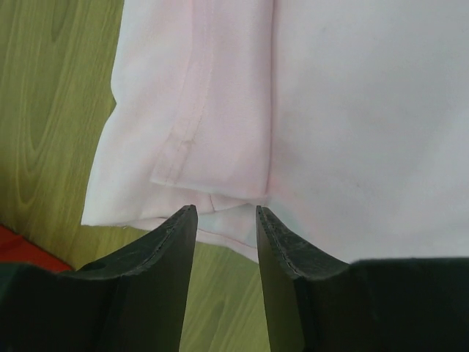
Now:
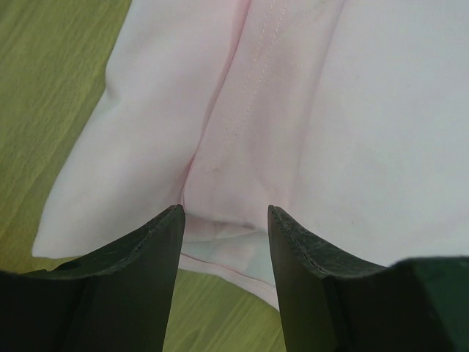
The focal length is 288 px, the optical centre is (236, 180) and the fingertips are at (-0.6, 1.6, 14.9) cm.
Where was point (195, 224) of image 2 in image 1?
[193, 197]
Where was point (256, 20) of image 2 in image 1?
[199, 12]
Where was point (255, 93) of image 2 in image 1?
[211, 71]
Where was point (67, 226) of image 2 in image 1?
[102, 206]
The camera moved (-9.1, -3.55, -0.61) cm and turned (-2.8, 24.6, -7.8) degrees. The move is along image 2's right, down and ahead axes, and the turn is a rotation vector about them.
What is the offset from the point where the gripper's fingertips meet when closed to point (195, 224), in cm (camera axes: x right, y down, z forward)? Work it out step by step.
In image 1: (193, 197)
Lens distortion: small
Without the rotation = (193, 197) rotated by (2.8, -24.6, 7.8) degrees = (47, 168)
Disparity in x = 47 - 195 = -148 px
Pixels from centre = 47 - 236 = -189 px
Depth = (focal length * move right - pixels from centre * move ahead) / disparity = (288 * (-9.1) - (-189) * (-0.61)) / (-148) = (-2620.8 - 115.29) / (-148) = -2736.09 / (-148) = 18.5 cm
Right of the camera = (x - centre x) * depth / focal length = (195 - 236) * 18.5 / 288 = -2.6 cm
Down from the camera = (y - centre y) * depth / focal length = (224 - 180) * 18.5 / 288 = 2.8 cm
Offset = (right, down, depth) - fingertips = (-2.6, 2.8, 18.5) - (-0.6, 1.6, 14.9) = (-2.0, 1.2, 3.6) cm
Would the fingertips close on that exact spot? no
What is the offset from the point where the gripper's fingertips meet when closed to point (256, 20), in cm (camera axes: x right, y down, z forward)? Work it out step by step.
In image 1: (199, 12)
Lens distortion: small
Without the rotation = (199, 12) rotated by (2.8, -24.6, 7.8) degrees = (84, -48)
Disparity in x = 84 - 256 = -172 px
Pixels from centre = 84 - 236 = -152 px
Depth = (focal length * move right - pixels from centre * move ahead) / disparity = (288 * (-9.1) - (-152) * (-0.61)) / (-172) = (-2620.8 - 92.72) / (-172) = -2713.52 / (-172) = 15.8 cm
Right of the camera = (x - centre x) * depth / focal length = (256 - 236) * 15.8 / 288 = 1.1 cm
Down from the camera = (y - centre y) * depth / focal length = (20 - 180) * 15.8 / 288 = -8.8 cm
Offset = (right, down, depth) - fingertips = (1.1, -8.8, 15.8) - (-0.6, 1.6, 14.9) = (1.7, -10.4, 0.9) cm
Would the fingertips close on that exact spot? no
